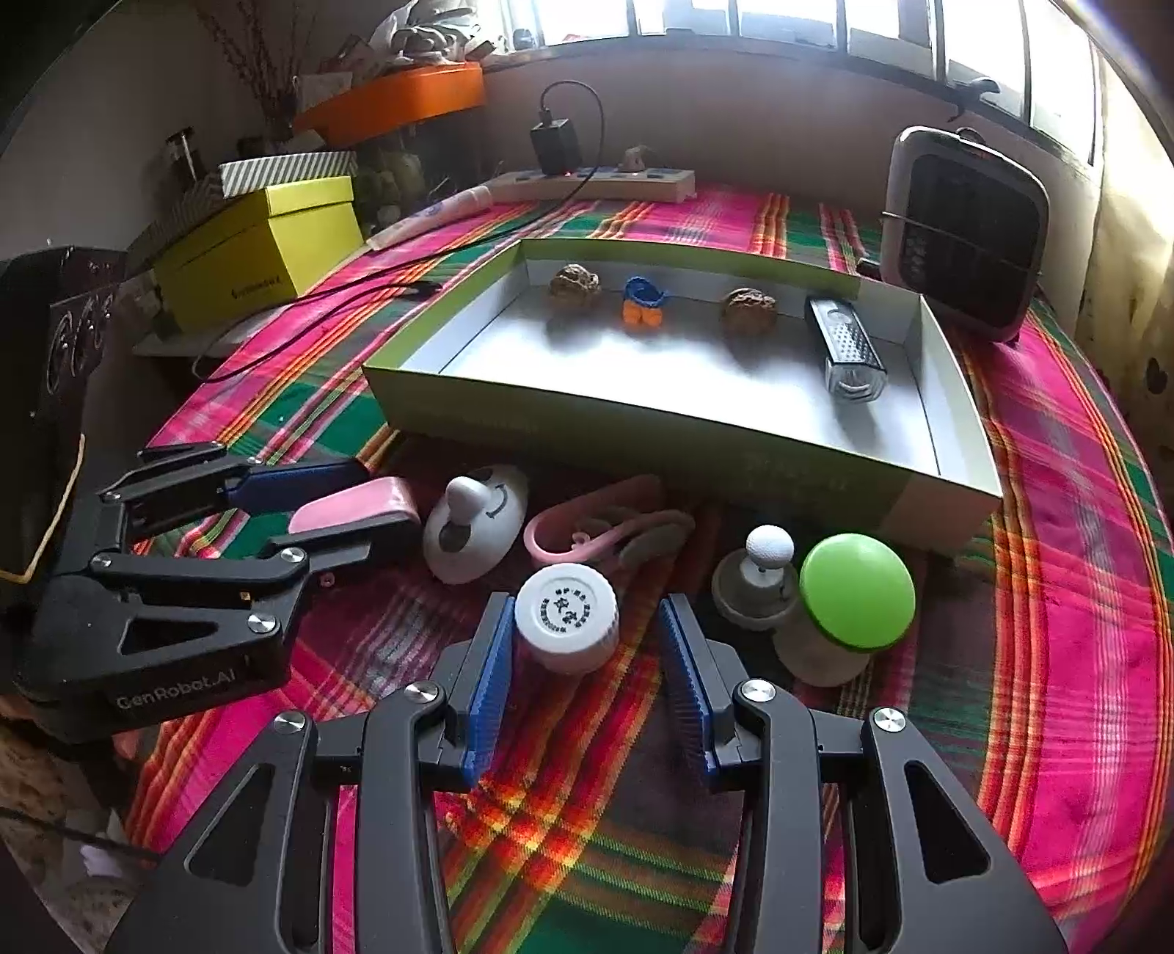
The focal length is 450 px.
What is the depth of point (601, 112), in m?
0.458
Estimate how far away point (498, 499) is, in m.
0.135
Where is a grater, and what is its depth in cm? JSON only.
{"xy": [844, 352], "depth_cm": 16.2}
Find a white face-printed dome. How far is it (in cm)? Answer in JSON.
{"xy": [478, 521], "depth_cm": 13.1}
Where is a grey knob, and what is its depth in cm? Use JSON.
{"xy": [760, 576], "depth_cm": 11.1}
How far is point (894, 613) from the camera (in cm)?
8.8
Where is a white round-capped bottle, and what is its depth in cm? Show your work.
Location: (566, 620)
Edges: (566, 564), (566, 674)
Size in pixels = 674 - 564 = 110 px
True size ~ 2.9 cm
Distance from the camera = focal length * true size / size in pixels = 450 * 2.9 / 110 = 11.9 cm
